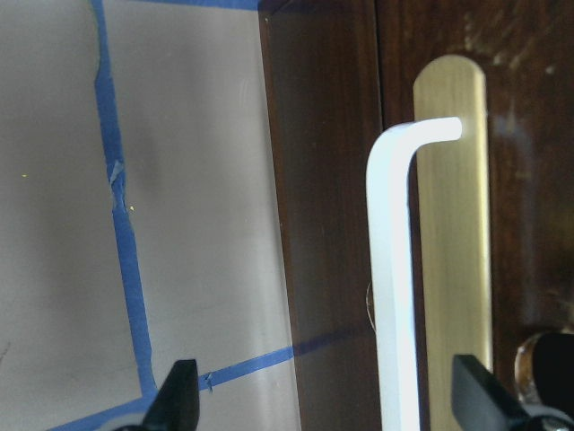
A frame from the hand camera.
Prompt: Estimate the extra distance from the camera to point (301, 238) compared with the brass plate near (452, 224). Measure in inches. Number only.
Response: 4.7

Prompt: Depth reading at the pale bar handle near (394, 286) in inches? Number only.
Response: 5.3

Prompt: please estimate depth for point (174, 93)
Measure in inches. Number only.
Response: 9.8

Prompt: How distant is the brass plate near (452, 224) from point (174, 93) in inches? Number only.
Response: 7.1

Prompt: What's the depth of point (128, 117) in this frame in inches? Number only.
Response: 9.4

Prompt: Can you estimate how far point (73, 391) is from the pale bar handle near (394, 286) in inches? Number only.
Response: 8.0

